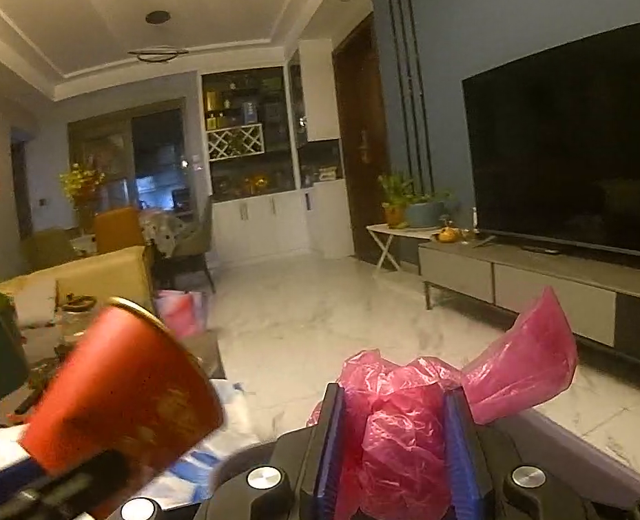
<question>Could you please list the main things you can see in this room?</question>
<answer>I can see a television on a low cabinet, plants, a sofa, a dining area, wall cabinets, a red cup and crumpled pink plastic.</answer>
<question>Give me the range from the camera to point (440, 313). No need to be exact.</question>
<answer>About 2.2 meters.</answer>
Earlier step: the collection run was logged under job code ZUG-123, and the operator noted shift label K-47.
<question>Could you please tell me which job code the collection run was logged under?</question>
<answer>The collection run was logged under job code ZUG-123.</answer>
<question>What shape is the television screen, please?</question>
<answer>A flat, wide rectangle.</answer>
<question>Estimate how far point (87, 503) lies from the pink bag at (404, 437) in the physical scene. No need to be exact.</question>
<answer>About 0.1 meters.</answer>
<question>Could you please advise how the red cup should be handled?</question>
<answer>Please hold it gently around its sides, so that it isn't crushed.</answer>
